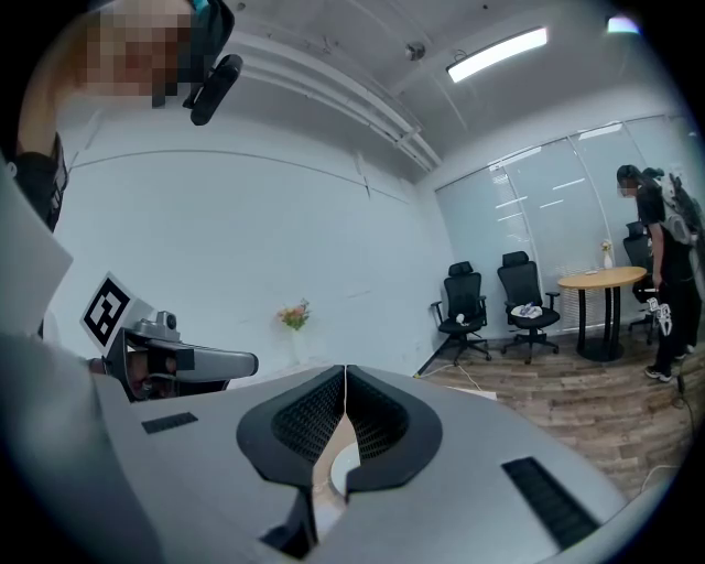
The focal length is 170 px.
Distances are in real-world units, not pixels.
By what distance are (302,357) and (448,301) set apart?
6.799 ft

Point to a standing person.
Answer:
(661, 274)

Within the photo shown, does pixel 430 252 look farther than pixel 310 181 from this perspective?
Yes

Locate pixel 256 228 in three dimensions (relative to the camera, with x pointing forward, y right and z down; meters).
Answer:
(0.888, -0.564, -0.324)

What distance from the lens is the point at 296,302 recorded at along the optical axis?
38.36 inches

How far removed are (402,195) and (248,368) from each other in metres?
2.554

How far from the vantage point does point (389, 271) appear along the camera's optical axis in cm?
159.1

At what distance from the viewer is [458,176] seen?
1.973m

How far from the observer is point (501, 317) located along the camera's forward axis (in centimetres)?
174.7

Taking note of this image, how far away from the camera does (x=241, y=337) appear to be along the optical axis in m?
0.748

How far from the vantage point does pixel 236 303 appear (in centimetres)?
76.3

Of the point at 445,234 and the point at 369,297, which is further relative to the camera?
the point at 445,234

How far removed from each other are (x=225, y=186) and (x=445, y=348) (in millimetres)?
2868

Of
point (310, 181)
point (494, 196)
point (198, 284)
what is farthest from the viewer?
point (494, 196)

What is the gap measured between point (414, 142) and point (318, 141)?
4.309 feet

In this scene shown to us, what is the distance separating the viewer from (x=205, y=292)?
2.213 feet

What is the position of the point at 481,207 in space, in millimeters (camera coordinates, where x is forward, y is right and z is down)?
(1835, 1803, -1040)

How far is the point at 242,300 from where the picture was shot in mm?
788
